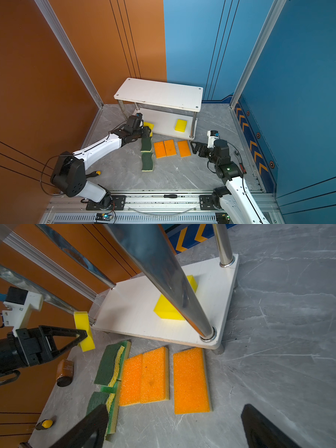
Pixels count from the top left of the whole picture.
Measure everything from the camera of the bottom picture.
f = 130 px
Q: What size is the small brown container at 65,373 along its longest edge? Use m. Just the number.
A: 0.108
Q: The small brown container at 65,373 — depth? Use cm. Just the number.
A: 53.3
